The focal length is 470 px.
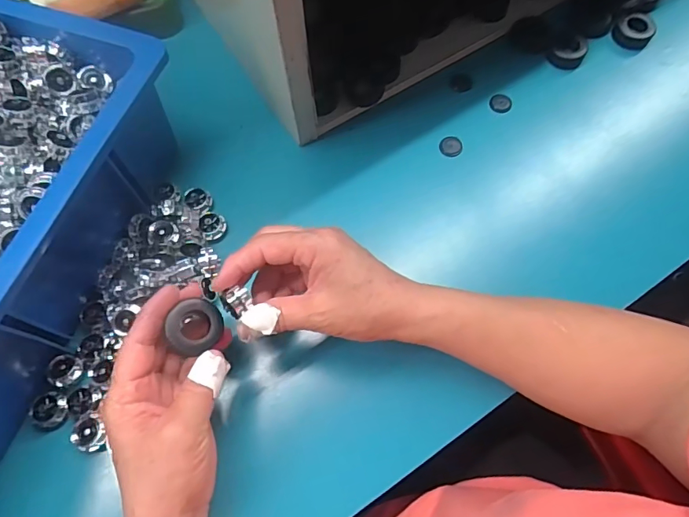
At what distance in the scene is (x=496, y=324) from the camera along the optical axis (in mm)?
312

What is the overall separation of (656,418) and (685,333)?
58mm

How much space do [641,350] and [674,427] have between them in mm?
49

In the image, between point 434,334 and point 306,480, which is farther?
point 306,480

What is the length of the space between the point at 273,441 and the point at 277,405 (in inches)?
1.06

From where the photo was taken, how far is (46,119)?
37.3 centimetres

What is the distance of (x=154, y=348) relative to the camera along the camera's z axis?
30.5 centimetres

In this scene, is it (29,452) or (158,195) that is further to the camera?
(158,195)

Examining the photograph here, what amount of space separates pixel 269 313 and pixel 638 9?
0.549 m

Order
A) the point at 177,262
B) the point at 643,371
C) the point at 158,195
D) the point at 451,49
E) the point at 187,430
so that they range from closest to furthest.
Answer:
the point at 187,430 < the point at 643,371 < the point at 177,262 < the point at 158,195 < the point at 451,49

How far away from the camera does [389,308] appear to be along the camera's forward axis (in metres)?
0.305

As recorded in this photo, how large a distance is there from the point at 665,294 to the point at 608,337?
0.418 meters

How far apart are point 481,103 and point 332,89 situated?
155 mm

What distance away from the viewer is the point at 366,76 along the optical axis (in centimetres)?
46.9

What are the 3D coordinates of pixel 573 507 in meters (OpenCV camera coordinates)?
(0.123, 0.134, 0.253)

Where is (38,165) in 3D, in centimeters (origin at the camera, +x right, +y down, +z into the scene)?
(-23.6, -7.2, 36.2)

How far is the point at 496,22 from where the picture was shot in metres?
0.514

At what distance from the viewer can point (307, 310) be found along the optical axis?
0.303 meters

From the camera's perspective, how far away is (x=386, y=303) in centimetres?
30.4

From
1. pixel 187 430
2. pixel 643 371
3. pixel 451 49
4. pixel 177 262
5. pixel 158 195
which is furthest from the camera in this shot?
pixel 451 49

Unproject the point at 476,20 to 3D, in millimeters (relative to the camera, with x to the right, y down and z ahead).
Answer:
(143, -258, 508)

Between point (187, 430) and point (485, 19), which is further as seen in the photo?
point (485, 19)

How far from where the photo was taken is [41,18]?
0.389m
